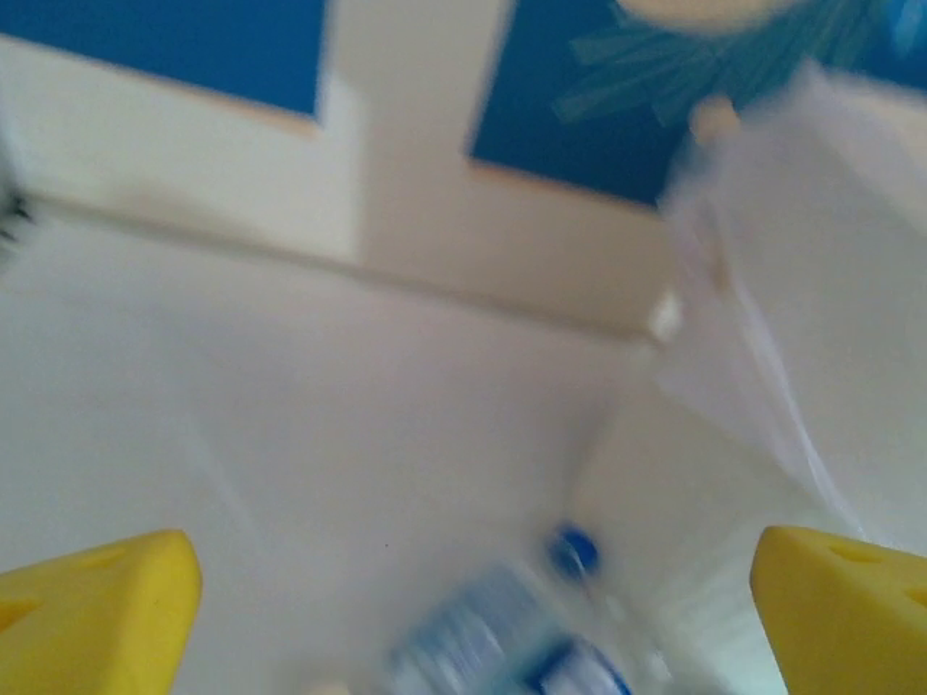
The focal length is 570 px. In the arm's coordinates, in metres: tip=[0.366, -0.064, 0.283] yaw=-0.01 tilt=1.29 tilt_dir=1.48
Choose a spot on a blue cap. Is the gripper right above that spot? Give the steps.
Blue cap: at (571, 549)
Where the gripper would land: below the image
Error right in the image ≈ 0.132 m
Error up in the image ≈ 0.133 m
Image right, in the arm's axes = (cos(yaw), sin(yaw)) = (cos(-0.01), sin(-0.01)) = (1.000, -0.010)
Image up, in the arm's axes = (-sin(yaw), cos(yaw)) = (0.010, 1.000)
Move = error right · image right + error up · image up = 0.132 · (1.000, -0.010) + 0.133 · (0.010, 1.000) = (0.133, 0.132) m
Target = tip + move = (0.366, -0.064) + (0.133, 0.132) = (0.499, 0.068) m
Length of the move = √(0.133² + 0.132²) = 0.187 m
Lined up (within 0.02 m)? 0.187 ≥ 0.02, so no
